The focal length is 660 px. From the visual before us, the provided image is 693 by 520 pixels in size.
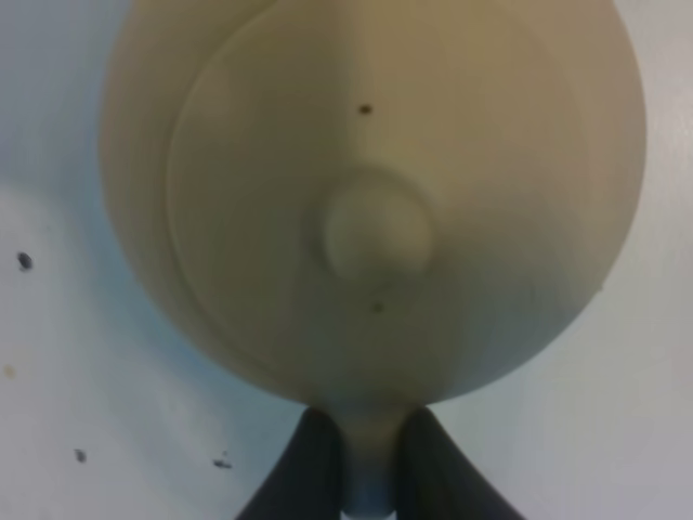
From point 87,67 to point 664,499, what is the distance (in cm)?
25.5

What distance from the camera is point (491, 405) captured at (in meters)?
0.245

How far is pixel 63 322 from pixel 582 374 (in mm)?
197

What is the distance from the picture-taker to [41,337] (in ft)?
0.874

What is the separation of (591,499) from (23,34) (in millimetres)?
262

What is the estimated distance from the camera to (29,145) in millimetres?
234

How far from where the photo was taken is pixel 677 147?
0.200 metres

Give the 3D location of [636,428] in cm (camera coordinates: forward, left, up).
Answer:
(23.7, -10.4, -6.1)

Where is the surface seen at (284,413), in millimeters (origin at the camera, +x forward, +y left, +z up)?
(258, 24, -61)

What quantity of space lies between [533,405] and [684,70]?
0.401ft

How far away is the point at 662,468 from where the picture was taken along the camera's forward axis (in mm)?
242

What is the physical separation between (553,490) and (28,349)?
8.46 inches

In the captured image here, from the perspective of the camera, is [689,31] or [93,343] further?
[93,343]

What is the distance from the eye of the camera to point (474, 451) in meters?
0.253

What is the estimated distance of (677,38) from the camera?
188 mm

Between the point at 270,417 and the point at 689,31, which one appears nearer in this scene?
the point at 689,31

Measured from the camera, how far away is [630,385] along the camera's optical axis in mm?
230

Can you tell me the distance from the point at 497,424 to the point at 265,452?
93 millimetres

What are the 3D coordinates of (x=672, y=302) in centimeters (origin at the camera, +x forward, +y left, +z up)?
(21.5, -10.6, -1.5)

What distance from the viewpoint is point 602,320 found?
221 millimetres

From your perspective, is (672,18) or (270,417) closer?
(672,18)
